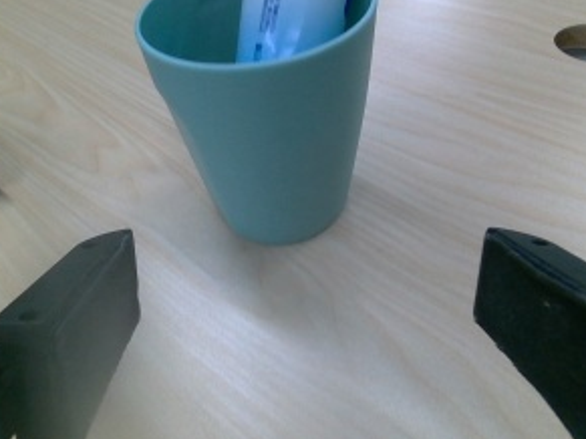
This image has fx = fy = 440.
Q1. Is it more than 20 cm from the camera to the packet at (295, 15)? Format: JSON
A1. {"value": false}

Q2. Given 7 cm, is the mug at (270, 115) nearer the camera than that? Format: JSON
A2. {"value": false}

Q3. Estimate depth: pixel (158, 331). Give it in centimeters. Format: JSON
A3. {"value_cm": 18.6}

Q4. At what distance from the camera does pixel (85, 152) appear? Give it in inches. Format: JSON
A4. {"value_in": 10.5}

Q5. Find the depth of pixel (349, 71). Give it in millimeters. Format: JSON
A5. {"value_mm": 145}

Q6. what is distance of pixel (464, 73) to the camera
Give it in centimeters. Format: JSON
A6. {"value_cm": 29.2}

